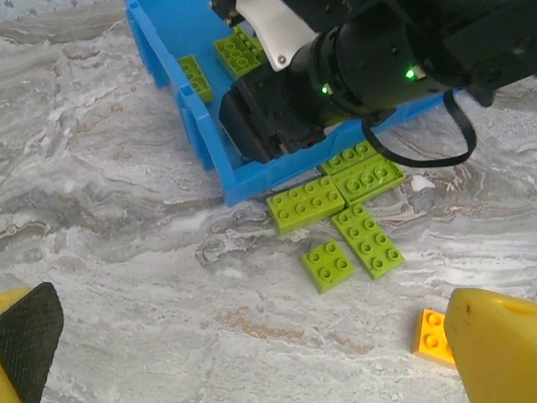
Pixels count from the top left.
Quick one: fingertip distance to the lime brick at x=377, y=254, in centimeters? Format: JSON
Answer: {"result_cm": 27.4}
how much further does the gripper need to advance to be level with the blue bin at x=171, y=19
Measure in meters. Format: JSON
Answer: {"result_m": 0.401}
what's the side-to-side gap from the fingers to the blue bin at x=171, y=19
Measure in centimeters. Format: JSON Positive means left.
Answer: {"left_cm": 8.6}
